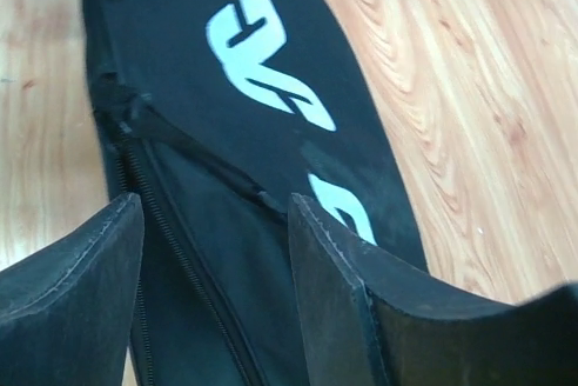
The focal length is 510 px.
- Can you confirm the bag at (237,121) lies to the right of the end effector?
[A] No [B] Yes
- B
- How much farther forward along the approach axis is the bag than the fingertips?
[A] 10 cm [B] 5 cm
- A
